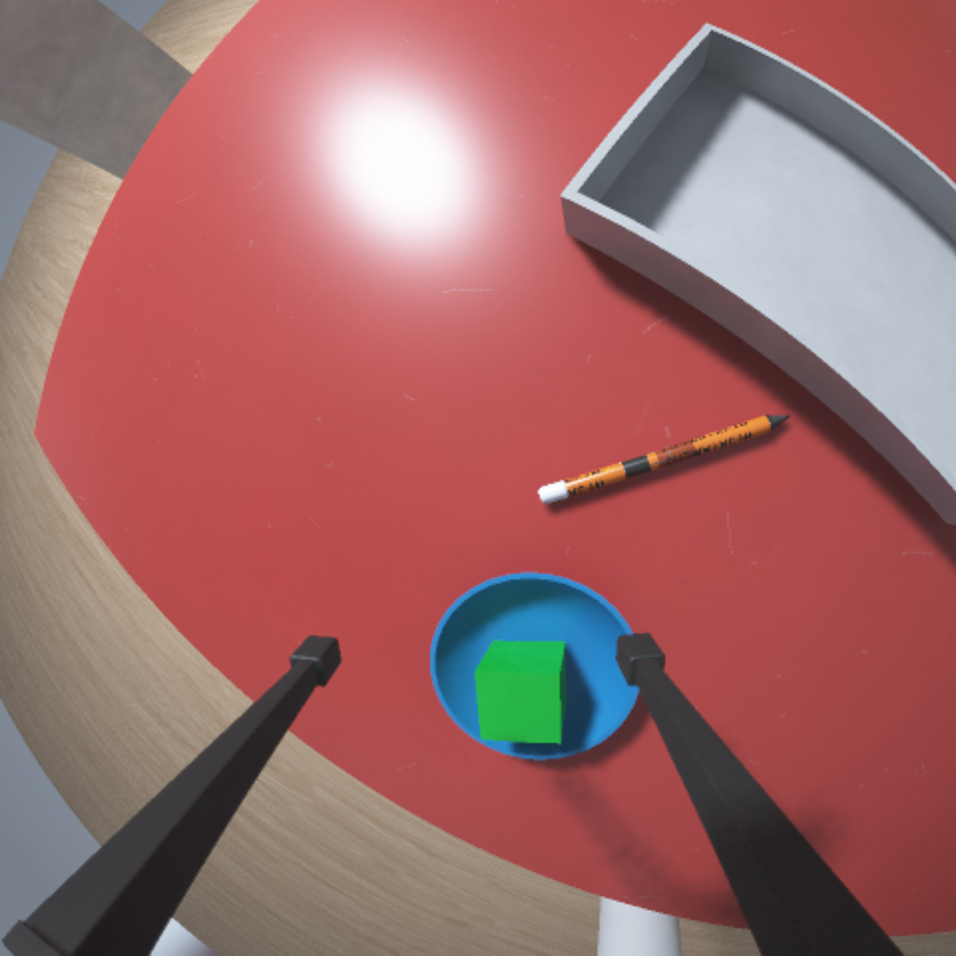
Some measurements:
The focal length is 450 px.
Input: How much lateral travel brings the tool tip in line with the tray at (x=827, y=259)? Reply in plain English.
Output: For the fingers to line up with the tray, the hand should shift 0.201 metres right.
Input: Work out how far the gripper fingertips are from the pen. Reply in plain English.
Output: Right now, the pen is 0.141 metres from the gripper tips.
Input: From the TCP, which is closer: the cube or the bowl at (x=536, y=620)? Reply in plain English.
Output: If you compare the cube and the bowl, the one nearest the gripper jaws is the cube.
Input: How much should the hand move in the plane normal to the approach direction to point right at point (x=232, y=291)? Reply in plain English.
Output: The in-plane displacement between the gripper axis and point (x=232, y=291) amounts to 0.197 metres left and 0.176 metres up.
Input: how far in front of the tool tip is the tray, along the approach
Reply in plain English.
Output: In the pointing direction, the distance still to close between the jaws and the tray is 0.090 metres.
